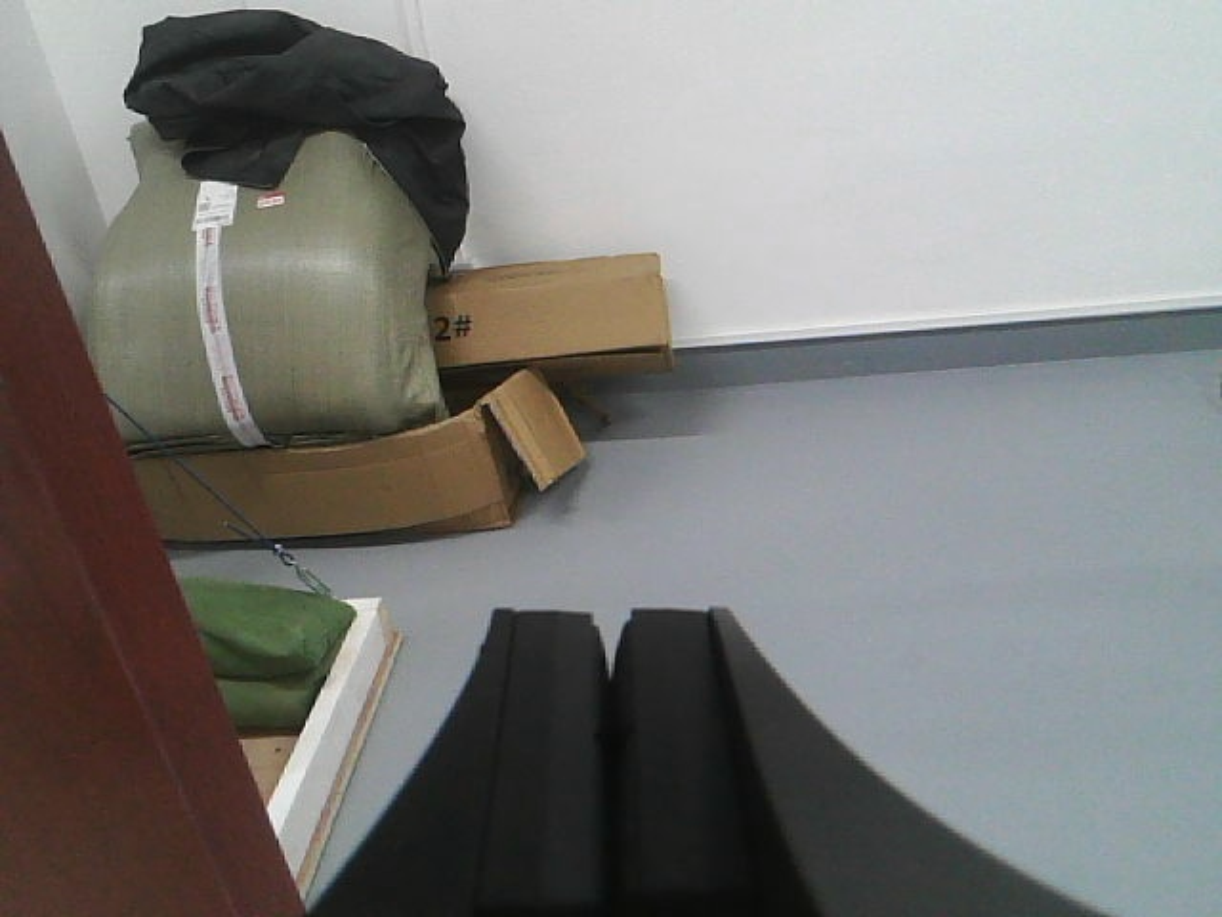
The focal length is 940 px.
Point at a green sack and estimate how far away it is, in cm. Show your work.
Pixel: (260, 631)
Opposite edges: (257, 678), (268, 587)
Apparent size = √((268 − 257)² + (678 − 587)²) = 92 px
Actual size ≈ 14.0 cm
Depth = focal length × actual size / apparent size = 940 × 14.0 / 92 = 143.0 cm
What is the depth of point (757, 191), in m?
2.030
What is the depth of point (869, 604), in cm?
150.5
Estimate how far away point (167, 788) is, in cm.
42.7
